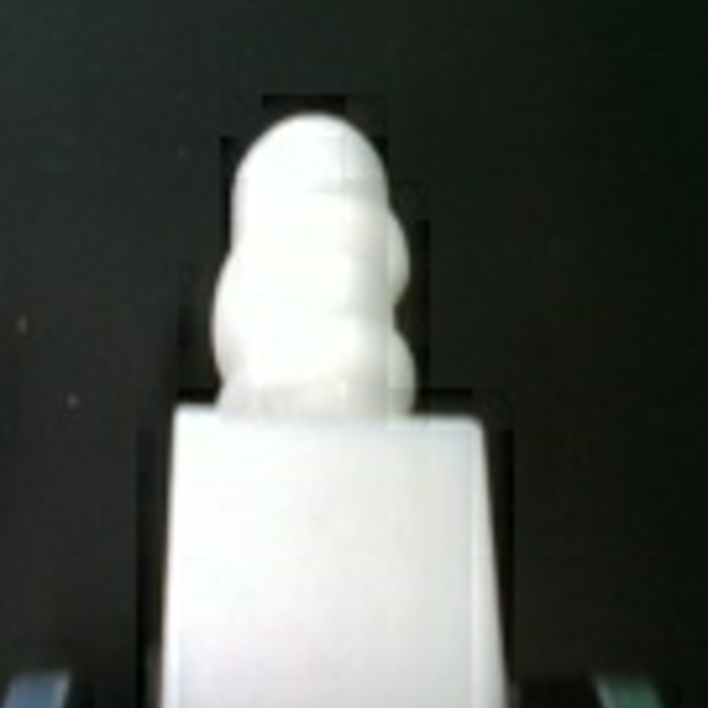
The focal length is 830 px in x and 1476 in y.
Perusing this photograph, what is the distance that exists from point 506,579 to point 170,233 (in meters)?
0.054

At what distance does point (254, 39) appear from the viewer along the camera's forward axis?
0.133 metres

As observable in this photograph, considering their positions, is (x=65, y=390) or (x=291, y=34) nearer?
(x=65, y=390)

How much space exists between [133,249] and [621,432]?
2.80 inches

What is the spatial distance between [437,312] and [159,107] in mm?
46

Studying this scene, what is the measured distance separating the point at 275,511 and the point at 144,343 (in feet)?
0.157

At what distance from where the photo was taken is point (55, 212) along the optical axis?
0.387ft

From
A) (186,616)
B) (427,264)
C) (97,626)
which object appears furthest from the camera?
(427,264)

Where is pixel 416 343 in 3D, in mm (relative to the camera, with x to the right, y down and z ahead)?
(9, -1, 121)

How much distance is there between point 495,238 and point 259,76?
40mm

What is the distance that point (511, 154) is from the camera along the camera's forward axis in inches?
5.27

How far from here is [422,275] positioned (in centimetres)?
12.5

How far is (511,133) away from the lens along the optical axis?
5.32 inches

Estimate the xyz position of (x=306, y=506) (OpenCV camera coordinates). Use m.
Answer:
(-0.004, 0.008, 0.073)

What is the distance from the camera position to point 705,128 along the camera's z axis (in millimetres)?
141

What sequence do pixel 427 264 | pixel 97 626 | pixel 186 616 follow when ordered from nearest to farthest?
pixel 186 616 < pixel 97 626 < pixel 427 264

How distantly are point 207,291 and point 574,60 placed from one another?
0.066 metres

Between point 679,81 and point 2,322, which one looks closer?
point 2,322

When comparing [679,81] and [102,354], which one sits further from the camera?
[679,81]

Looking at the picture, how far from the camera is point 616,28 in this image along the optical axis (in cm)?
14.5

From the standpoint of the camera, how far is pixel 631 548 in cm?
11.7

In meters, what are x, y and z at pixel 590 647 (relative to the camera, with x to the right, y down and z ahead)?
(0.030, 0.021, 0.112)

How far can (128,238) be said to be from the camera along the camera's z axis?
11.8 cm
